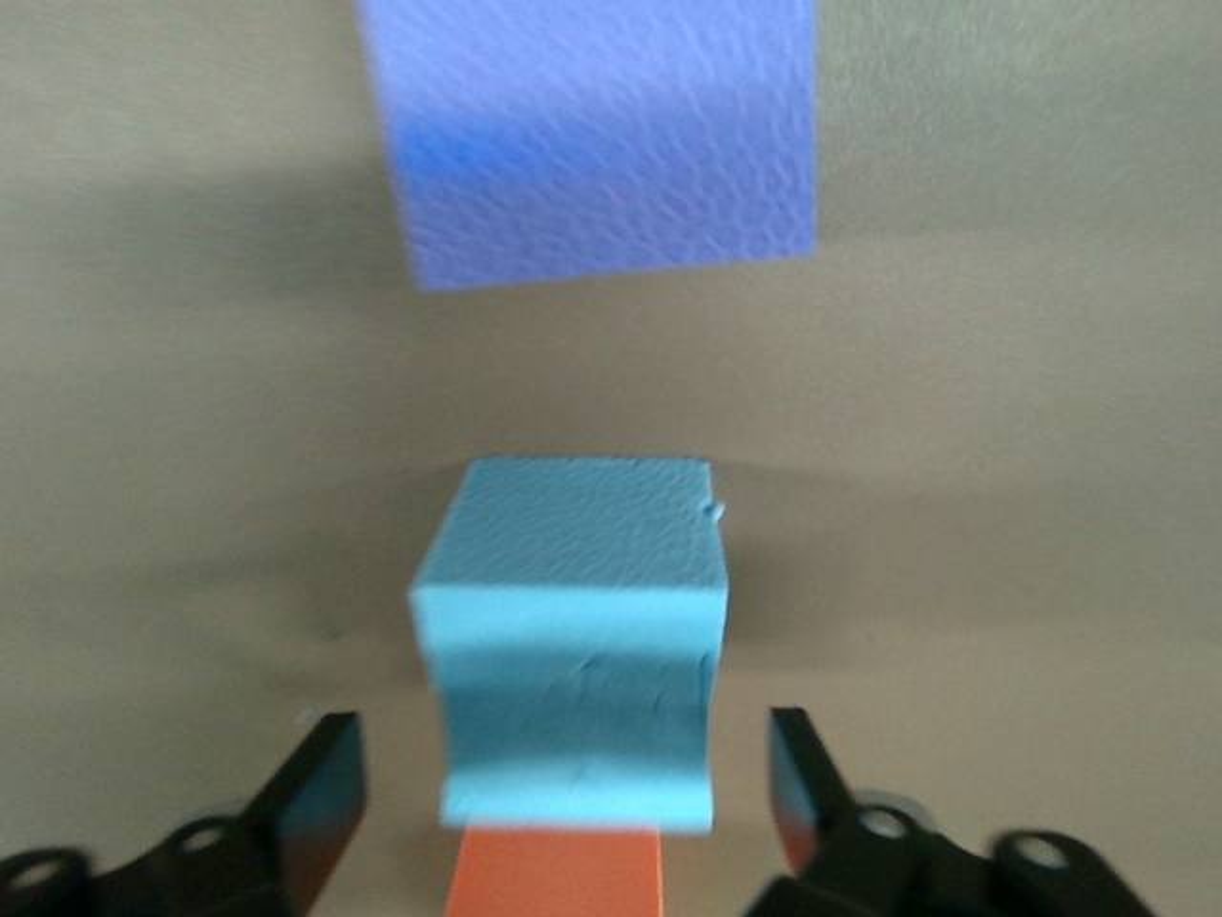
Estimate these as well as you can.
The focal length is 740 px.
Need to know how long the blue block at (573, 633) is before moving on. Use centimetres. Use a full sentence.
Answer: The longest side of the blue block at (573, 633) is approximately 8.6 cm.
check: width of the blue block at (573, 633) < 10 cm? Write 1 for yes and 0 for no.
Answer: 1
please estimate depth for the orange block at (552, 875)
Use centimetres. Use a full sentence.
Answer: The range from the camera to the orange block at (552, 875) is 22.7 cm.
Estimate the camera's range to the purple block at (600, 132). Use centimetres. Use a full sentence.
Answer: The estimated depth of the purple block at (600, 132) from the camera is 15.5 cm.
